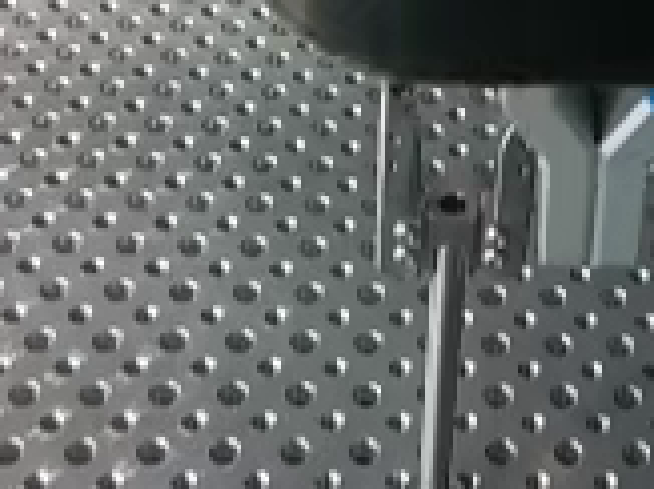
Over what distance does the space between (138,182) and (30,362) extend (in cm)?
8.1

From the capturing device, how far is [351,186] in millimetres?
437

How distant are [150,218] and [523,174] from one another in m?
0.205

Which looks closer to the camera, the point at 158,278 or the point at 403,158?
the point at 403,158

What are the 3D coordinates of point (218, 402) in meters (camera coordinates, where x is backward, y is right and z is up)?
(-0.373, -0.032, -0.047)

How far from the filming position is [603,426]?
363mm

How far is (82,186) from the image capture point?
0.438 meters

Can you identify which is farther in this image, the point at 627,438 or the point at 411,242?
the point at 627,438

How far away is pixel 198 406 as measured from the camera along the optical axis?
1.221 ft

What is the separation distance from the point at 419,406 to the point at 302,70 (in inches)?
6.50

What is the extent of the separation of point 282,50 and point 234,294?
0.126m

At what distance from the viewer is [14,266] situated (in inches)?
16.26

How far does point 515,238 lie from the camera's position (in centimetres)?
25.6

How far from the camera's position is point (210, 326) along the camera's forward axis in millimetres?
393

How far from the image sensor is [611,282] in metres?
0.399

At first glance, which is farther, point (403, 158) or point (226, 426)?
point (226, 426)

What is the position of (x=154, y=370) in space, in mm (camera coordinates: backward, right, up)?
(-382, -51, -38)
